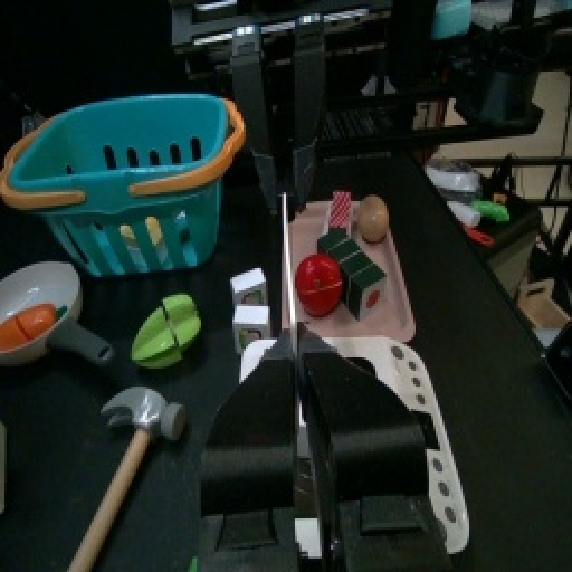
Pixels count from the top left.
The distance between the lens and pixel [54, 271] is 18.3 in.
